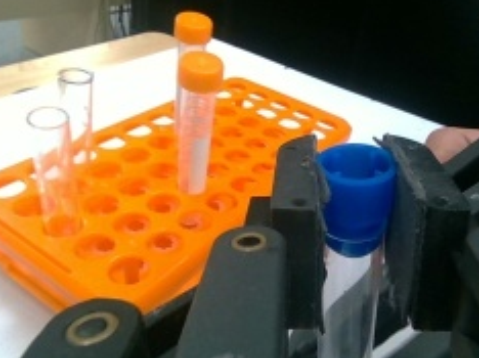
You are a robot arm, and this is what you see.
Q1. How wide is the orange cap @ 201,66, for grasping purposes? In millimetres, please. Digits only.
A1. 19

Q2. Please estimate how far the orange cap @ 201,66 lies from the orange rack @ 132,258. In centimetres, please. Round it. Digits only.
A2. 10

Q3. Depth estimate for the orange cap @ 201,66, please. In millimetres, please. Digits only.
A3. 203

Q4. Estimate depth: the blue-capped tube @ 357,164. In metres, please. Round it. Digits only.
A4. 0.11

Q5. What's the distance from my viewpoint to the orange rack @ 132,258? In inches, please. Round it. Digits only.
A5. 8

